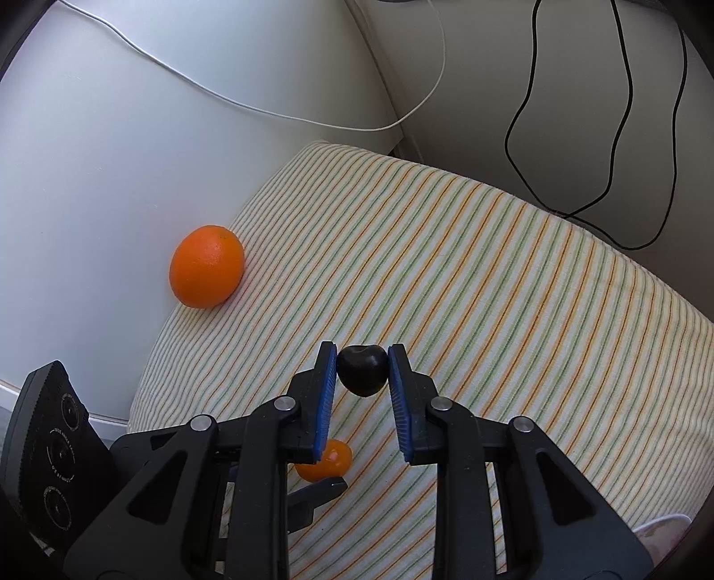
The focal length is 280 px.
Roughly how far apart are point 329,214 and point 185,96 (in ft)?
0.59

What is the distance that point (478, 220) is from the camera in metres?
0.16

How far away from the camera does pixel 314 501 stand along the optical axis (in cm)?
8.8

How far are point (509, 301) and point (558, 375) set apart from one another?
0.05 metres

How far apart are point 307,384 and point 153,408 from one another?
0.25m

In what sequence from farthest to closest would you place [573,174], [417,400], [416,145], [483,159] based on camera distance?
[416,145] > [483,159] > [573,174] > [417,400]

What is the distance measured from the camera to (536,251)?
0.451 feet

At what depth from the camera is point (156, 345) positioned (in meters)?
0.24

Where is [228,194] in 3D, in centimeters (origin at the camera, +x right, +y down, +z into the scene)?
(-13.5, -9.0, 25.3)

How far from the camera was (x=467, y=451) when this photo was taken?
5.5cm

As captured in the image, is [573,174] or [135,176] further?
[573,174]

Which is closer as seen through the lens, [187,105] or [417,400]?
[417,400]

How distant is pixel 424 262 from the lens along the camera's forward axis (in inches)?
6.46

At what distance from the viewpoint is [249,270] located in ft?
0.74

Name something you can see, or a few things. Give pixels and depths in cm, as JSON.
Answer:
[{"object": "dark cherry", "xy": [362, 375], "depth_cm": 11.0}, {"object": "large orange", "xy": [206, 272], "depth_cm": 18.9}]

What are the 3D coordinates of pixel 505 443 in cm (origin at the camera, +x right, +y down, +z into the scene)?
(4.2, 4.7, 6.1)

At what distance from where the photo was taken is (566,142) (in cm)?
19.1

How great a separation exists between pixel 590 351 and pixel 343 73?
0.36 metres
